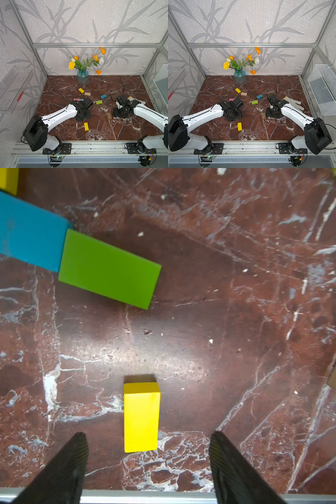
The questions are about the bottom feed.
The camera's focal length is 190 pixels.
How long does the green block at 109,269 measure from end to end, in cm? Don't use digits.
six centimetres
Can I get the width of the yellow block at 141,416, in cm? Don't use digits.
three centimetres
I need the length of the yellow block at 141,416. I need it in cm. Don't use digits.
six centimetres
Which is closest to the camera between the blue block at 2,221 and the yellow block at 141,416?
the blue block
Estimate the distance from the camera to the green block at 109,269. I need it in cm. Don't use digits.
twelve centimetres
